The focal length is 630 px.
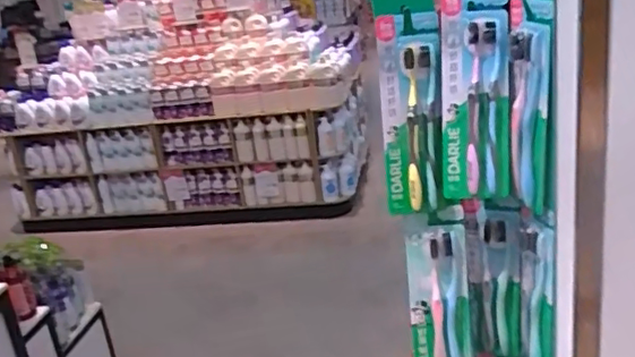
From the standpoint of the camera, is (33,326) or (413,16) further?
(33,326)

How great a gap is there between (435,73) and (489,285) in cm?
27.8

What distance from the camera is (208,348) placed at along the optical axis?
7.962ft

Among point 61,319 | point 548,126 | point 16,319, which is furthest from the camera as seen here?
point 61,319

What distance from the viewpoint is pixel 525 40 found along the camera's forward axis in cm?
64.6

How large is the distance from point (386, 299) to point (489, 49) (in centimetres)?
188.8

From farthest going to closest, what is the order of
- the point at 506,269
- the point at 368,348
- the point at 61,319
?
the point at 368,348
the point at 61,319
the point at 506,269

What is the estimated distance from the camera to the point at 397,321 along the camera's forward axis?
237.8 centimetres

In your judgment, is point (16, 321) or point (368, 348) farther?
point (368, 348)

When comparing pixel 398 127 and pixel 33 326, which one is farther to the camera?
pixel 33 326

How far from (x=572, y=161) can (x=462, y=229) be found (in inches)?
6.10

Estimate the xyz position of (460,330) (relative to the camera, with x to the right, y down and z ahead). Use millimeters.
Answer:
(174, 185, 774)

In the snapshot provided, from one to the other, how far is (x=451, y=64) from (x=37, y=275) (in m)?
1.736

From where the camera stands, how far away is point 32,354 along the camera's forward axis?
1845 mm

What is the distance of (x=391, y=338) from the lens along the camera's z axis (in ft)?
7.694

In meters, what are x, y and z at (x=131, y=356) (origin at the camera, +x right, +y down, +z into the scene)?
(-0.683, 0.655, 2.323)

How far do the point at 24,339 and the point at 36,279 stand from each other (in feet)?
0.778

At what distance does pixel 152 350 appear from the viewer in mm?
2372

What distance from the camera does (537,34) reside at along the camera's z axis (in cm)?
63.6

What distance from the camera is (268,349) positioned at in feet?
7.960

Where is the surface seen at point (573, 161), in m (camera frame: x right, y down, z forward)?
(0.262, -0.017, 0.651)

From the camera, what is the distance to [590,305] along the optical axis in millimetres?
691

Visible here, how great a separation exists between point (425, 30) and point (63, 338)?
5.631ft
